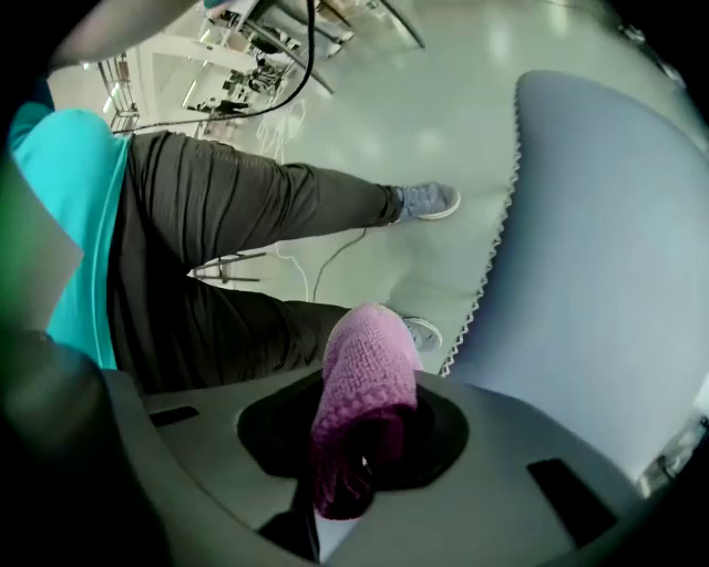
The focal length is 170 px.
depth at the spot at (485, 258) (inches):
17.1
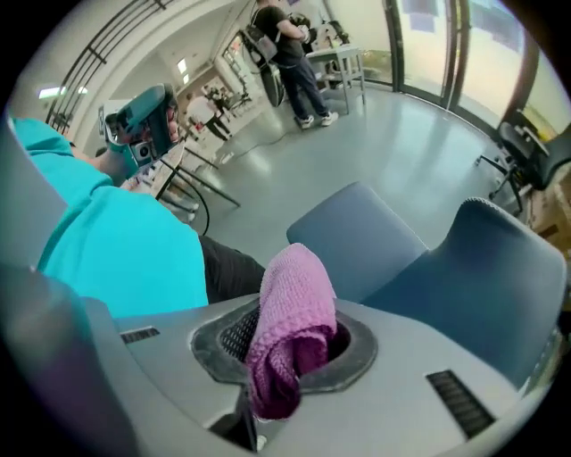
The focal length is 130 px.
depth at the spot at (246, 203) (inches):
54.1
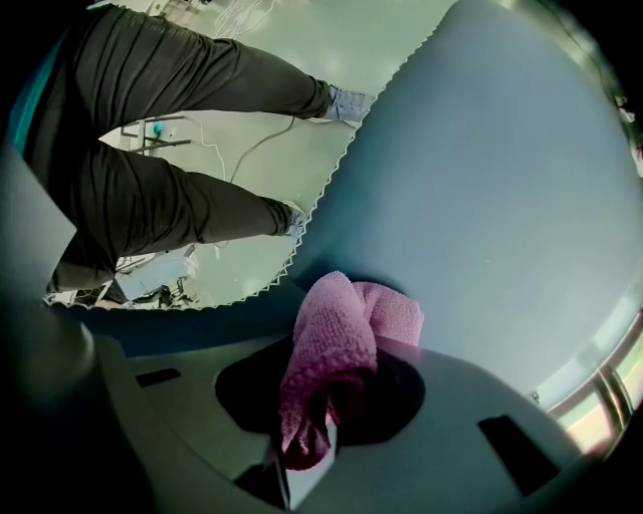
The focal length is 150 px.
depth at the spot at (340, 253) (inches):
4.4
